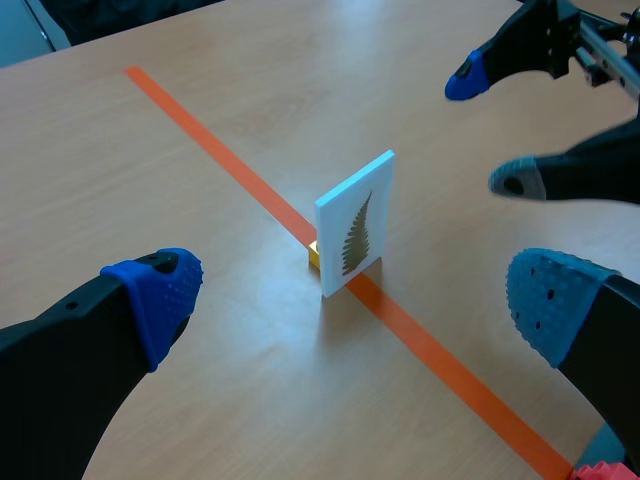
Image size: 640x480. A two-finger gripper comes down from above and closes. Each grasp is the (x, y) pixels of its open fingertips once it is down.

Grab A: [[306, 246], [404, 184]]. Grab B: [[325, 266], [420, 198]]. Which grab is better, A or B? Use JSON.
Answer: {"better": "A", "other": "misses"}

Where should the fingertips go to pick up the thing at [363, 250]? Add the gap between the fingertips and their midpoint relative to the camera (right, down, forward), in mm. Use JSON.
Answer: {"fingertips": [[320, 191], [391, 232]], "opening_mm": 57, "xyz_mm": [21, -24, 265]}

